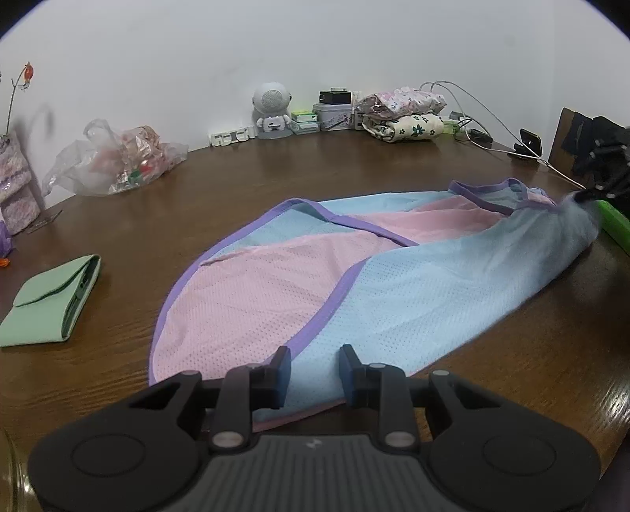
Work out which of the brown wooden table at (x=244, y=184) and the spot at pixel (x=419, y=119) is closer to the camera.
the brown wooden table at (x=244, y=184)

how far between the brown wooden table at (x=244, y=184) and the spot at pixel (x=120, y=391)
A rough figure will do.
31cm

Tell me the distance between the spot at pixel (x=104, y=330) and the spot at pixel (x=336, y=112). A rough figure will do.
63cm

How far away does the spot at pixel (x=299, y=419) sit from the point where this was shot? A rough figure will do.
14cm

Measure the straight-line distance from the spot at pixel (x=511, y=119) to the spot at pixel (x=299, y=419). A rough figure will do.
127cm

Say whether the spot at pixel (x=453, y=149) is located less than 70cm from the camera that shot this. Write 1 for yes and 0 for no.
1

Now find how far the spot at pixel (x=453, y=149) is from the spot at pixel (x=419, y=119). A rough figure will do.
9cm

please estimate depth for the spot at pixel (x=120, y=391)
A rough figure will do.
15cm

